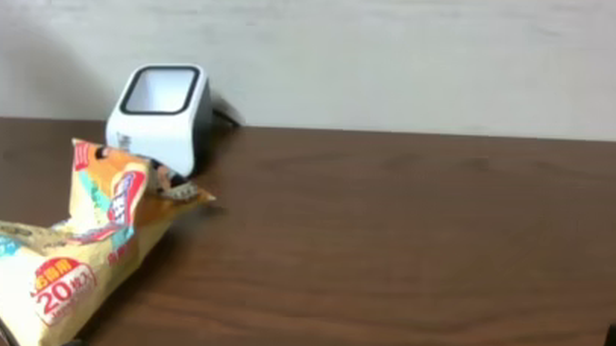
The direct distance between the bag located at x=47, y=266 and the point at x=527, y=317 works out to 12.4 inches.
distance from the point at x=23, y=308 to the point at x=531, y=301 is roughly 13.0 inches
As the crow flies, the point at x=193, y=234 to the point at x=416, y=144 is 11.0 inches.
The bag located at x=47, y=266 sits 12.2 inches from the camera.
